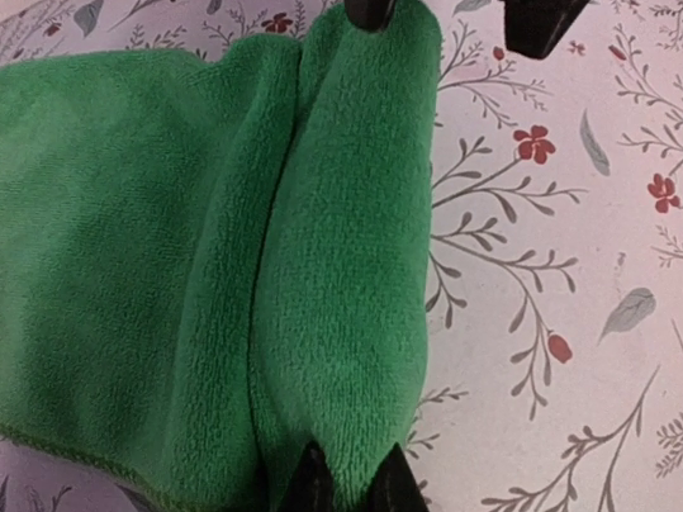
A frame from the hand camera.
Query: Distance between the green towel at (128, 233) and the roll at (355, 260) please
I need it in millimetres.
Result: 79
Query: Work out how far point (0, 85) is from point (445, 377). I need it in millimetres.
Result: 215
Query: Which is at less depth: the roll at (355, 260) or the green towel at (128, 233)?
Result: roll
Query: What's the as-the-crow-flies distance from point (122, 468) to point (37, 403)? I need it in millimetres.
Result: 35
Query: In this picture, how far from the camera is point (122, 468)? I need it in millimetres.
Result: 105
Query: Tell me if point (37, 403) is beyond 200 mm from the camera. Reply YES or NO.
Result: NO.
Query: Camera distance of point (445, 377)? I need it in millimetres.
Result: 127
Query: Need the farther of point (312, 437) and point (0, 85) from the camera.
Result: point (0, 85)
